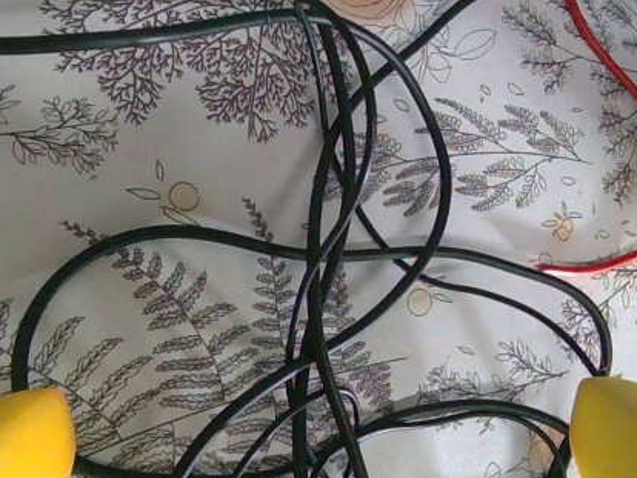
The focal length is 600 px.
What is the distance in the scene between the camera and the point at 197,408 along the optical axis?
0.14 metres

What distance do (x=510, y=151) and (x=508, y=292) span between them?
46mm

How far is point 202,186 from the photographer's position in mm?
148

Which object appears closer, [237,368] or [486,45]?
[237,368]

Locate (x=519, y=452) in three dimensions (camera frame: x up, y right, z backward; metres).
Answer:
(-0.064, 0.060, -0.185)

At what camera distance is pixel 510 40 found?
200mm

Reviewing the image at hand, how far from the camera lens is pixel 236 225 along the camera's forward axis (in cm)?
15.1

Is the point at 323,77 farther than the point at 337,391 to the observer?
Yes

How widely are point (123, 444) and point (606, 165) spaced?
18.3 centimetres

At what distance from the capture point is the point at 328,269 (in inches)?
5.99

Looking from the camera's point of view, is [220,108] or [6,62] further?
[220,108]

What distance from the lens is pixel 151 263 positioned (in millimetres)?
141

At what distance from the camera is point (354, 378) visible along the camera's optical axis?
0.533 feet

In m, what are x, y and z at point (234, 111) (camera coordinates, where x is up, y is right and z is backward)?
(0.033, -0.022, -0.153)

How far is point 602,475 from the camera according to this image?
0.09 meters

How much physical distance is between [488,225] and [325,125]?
0.06 m

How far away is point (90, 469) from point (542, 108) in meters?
0.17

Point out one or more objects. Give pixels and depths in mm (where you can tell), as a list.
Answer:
- black cables [308,9]
- desk [13,225]: 128 mm
